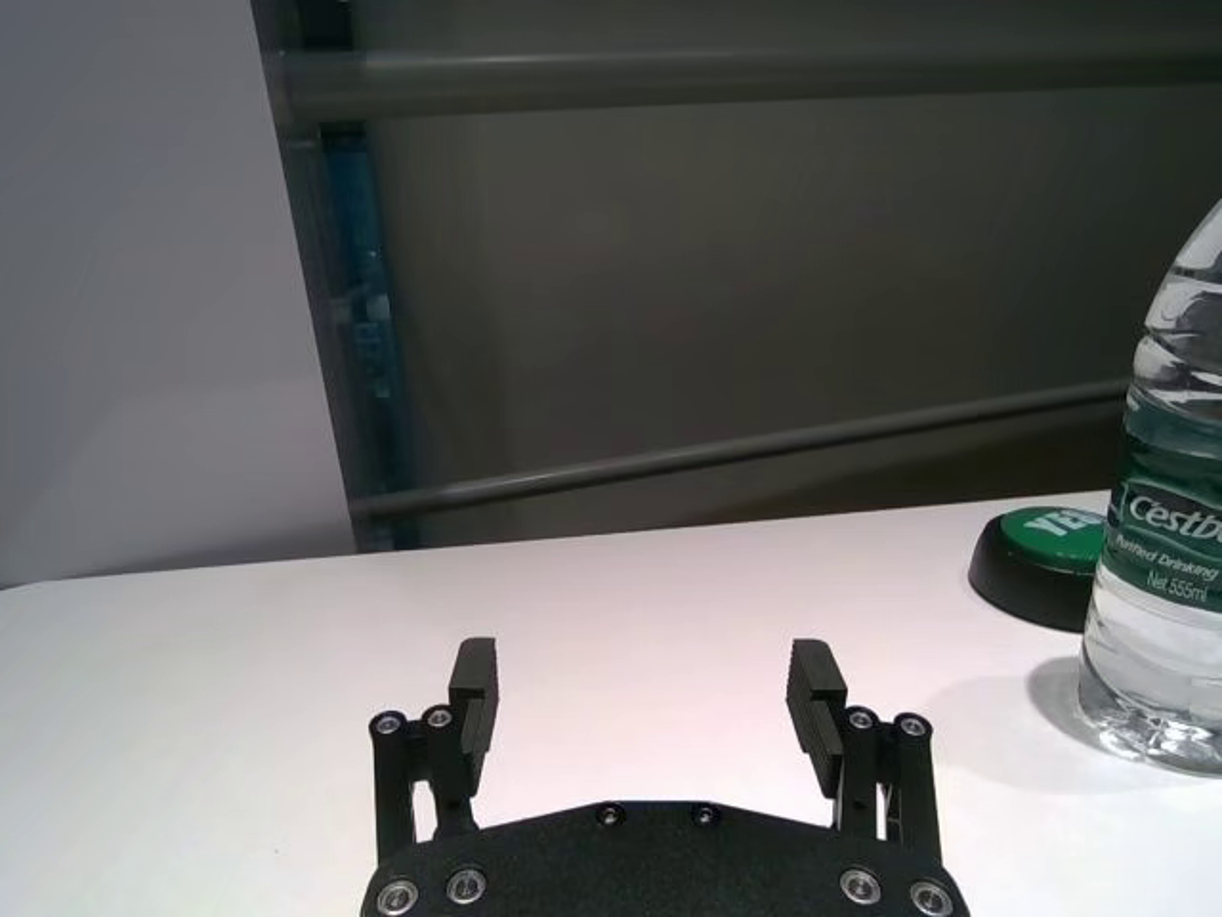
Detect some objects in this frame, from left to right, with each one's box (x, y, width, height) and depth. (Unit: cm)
1. green push button: [1001, 506, 103, 69], 37.8 cm
2. clear plastic water bottle: [1079, 204, 143, 570], 27.1 cm

